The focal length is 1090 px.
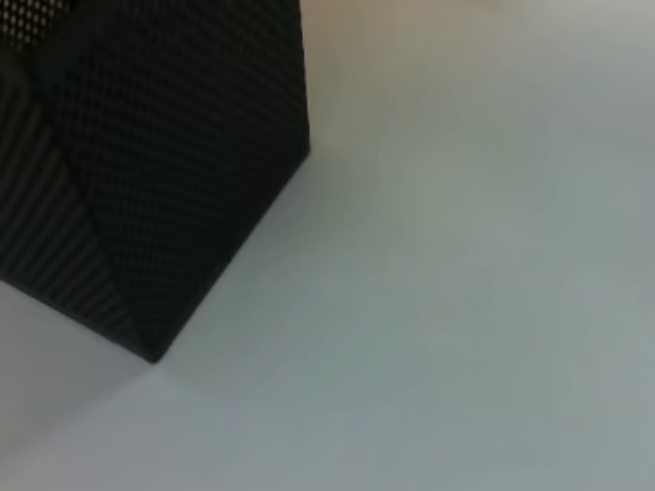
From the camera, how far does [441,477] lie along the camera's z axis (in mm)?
240

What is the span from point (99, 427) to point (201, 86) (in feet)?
0.292

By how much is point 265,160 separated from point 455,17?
0.090m

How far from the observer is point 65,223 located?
20.3 centimetres

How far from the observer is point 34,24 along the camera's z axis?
0.844ft

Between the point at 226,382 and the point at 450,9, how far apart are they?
129 mm

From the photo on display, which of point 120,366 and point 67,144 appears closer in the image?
point 67,144

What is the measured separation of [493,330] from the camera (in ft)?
0.847

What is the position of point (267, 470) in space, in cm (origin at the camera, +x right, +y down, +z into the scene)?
(-1.3, 5.0, 24.3)

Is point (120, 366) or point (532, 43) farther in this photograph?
point (532, 43)

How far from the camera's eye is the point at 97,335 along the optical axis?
0.260 m

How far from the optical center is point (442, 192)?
0.279 m

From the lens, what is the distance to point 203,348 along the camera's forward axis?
25.8 cm

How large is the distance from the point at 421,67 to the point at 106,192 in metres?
0.133

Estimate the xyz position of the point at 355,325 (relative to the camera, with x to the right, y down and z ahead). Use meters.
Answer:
(0.007, 0.019, 0.260)

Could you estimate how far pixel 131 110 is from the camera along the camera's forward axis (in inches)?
7.38

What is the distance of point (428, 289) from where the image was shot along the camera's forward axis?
26.5 cm

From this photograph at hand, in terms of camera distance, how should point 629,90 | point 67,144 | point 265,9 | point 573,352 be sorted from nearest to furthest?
point 67,144 → point 265,9 → point 573,352 → point 629,90

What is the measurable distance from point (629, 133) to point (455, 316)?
7.2cm

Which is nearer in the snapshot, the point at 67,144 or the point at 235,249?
the point at 67,144

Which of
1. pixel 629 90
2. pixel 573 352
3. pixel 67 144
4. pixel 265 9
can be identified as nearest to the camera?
pixel 67 144

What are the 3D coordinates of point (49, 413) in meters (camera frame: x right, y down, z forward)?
(-0.064, 0.039, 0.251)

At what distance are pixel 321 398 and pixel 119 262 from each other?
65 millimetres
